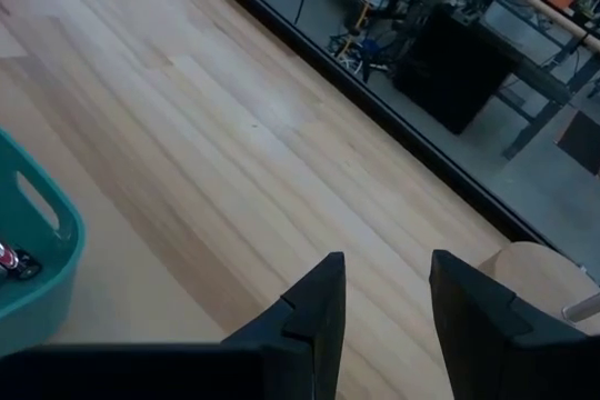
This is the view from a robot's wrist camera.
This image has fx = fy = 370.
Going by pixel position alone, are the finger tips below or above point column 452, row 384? Above.
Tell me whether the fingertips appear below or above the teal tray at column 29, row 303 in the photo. Above.
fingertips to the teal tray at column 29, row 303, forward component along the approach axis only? 0.008 meters.
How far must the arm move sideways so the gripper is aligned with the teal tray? Left: 0.119 meters.
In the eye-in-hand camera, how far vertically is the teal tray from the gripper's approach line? Down: 0.020 meters.
